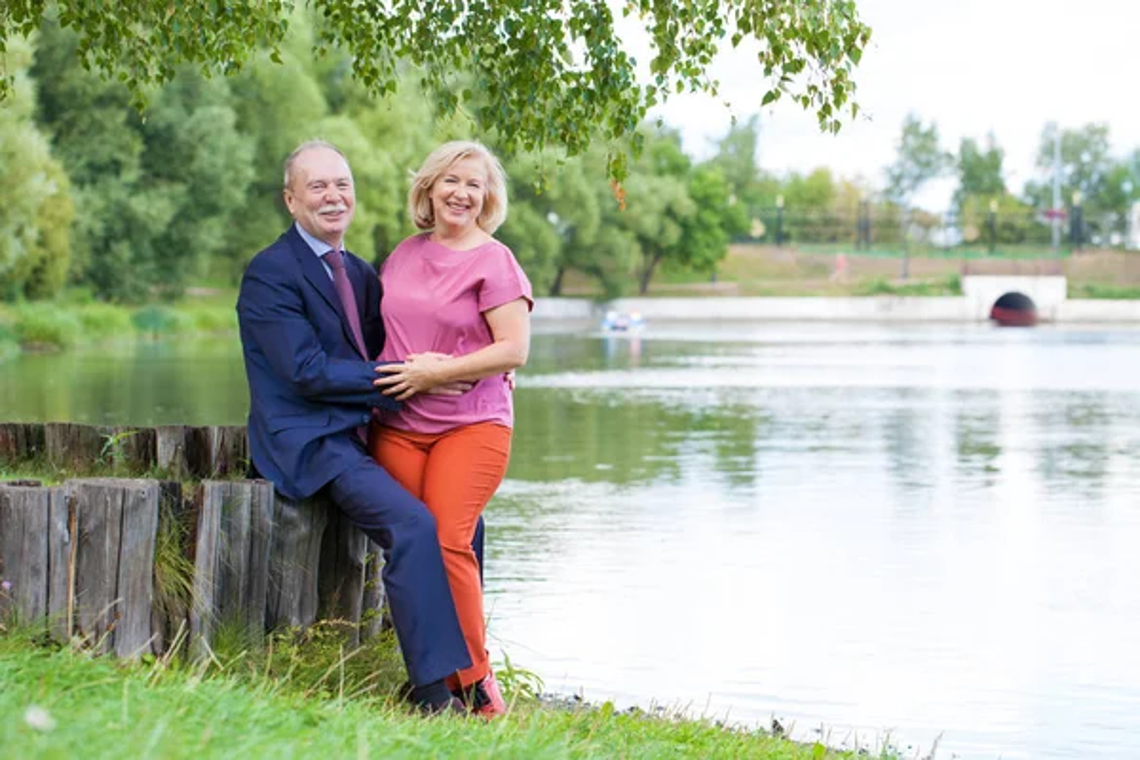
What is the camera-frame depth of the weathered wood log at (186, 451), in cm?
718.8
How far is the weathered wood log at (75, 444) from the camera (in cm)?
754.7
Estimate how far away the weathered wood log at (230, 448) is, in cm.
716.4
